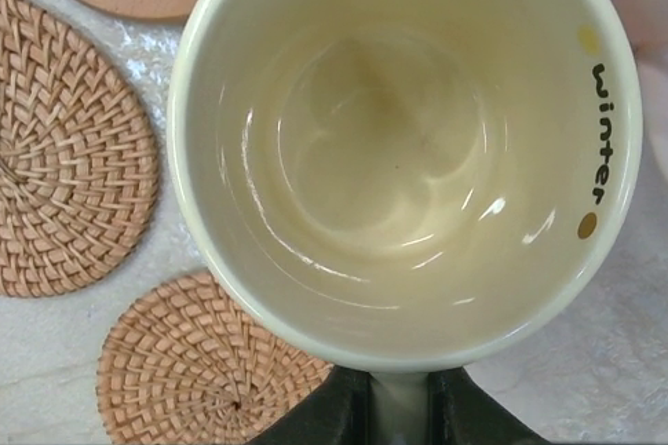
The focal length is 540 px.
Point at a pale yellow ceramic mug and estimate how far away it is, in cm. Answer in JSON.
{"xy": [402, 146], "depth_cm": 18.2}
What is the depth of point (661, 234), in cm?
21.2
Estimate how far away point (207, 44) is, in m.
0.085
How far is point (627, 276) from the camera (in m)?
0.216
